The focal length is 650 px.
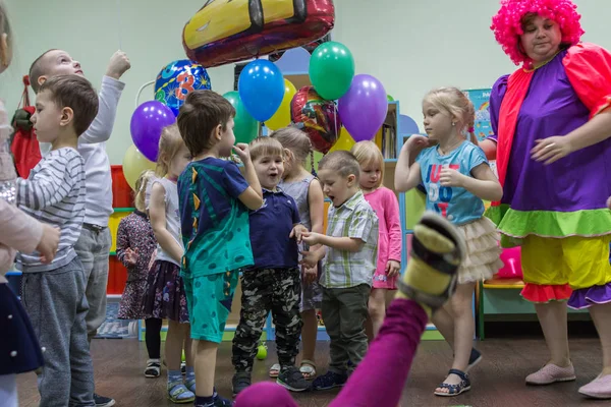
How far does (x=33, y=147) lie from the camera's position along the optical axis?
2922 mm

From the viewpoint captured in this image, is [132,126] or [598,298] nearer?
[598,298]

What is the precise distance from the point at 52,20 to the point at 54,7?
0.13 m

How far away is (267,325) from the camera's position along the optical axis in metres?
4.33

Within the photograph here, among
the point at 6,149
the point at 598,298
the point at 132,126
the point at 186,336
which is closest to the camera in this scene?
the point at 6,149

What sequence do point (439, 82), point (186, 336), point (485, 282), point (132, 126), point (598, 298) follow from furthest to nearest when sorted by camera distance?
point (439, 82), point (485, 282), point (132, 126), point (186, 336), point (598, 298)

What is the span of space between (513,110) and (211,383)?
1541mm

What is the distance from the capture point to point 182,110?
87.7 inches

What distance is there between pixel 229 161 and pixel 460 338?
1.14 m

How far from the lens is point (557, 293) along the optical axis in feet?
8.23

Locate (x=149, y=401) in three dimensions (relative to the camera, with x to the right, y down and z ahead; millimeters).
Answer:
(-611, 774, 2533)

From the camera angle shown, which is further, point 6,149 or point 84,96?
point 84,96

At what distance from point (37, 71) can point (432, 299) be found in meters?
2.04

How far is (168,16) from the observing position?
5992mm

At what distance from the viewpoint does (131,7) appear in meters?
6.04

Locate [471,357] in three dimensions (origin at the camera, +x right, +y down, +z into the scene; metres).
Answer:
(0.66, 0.61, 2.56)

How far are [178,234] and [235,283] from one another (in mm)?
663

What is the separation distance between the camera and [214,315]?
82.7 inches

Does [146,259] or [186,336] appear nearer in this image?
[186,336]

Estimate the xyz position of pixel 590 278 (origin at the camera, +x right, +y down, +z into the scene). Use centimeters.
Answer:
(102, 27, 233)

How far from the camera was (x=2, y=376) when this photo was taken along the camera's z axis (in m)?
1.19

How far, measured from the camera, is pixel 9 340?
1.18 meters

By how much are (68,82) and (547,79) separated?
1.74 metres
